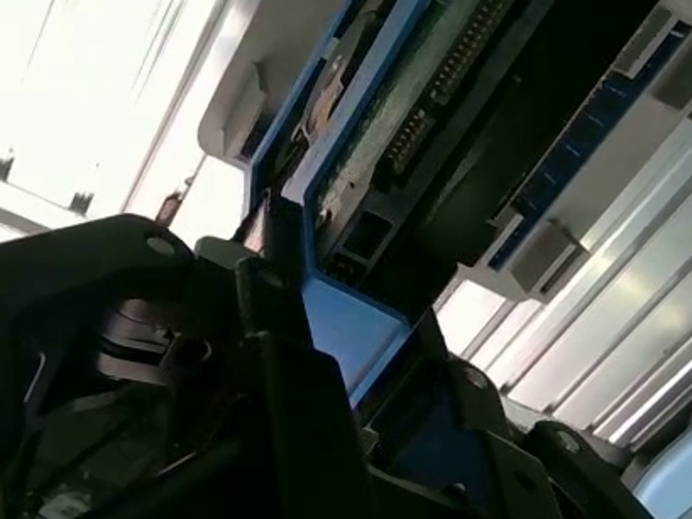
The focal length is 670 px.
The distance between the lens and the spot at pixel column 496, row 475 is 98 mm.
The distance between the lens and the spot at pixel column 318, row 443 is 82 mm.
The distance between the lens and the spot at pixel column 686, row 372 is 452 mm.
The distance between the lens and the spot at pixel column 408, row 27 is 146 mm.
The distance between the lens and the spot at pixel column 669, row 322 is 426 mm.
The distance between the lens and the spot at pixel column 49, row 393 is 94 mm.
